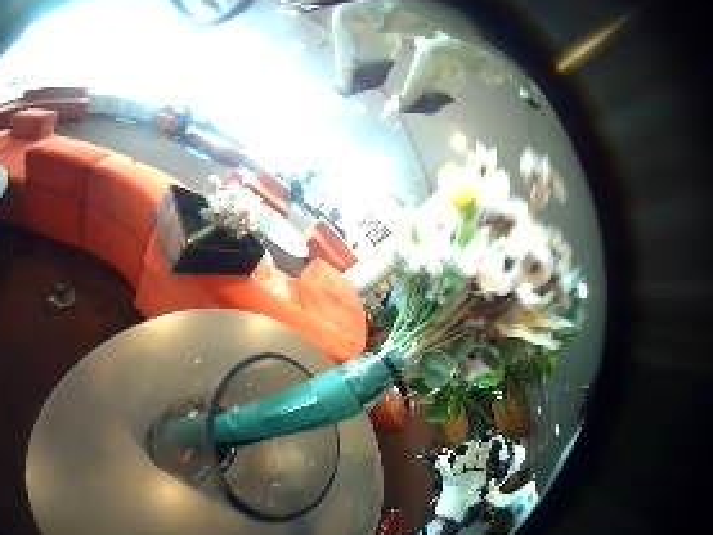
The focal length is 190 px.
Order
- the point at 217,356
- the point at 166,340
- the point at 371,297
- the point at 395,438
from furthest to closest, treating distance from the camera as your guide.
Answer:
the point at 371,297
the point at 395,438
the point at 217,356
the point at 166,340

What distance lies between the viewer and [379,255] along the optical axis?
328.8 centimetres

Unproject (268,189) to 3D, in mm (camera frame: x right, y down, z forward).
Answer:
(-1506, -1543, 3290)

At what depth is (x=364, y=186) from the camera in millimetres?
5694

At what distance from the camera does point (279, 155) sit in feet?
15.812

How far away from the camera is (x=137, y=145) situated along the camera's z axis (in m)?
1.434

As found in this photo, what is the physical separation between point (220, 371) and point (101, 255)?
3.934ft

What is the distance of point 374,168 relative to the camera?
5.458 meters

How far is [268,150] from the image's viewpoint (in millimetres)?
4660

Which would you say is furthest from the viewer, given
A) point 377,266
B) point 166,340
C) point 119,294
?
point 377,266

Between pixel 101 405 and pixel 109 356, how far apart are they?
3.20 inches

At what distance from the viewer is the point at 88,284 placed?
328 mm

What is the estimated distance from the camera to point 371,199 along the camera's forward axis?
5.876m

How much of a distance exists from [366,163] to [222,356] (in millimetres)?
5972

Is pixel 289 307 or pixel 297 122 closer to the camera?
pixel 289 307

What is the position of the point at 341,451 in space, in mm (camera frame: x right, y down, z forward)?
(16, 492, 404)

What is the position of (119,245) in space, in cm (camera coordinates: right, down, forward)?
(-115.8, -18.0, 47.8)

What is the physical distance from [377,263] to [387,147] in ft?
12.076

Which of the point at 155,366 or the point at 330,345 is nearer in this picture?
the point at 155,366

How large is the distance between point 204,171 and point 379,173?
4.479 m

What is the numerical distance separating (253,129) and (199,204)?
539.1 centimetres

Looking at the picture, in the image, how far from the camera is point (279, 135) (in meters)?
4.537

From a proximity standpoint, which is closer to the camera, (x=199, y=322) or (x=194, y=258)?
(x=199, y=322)
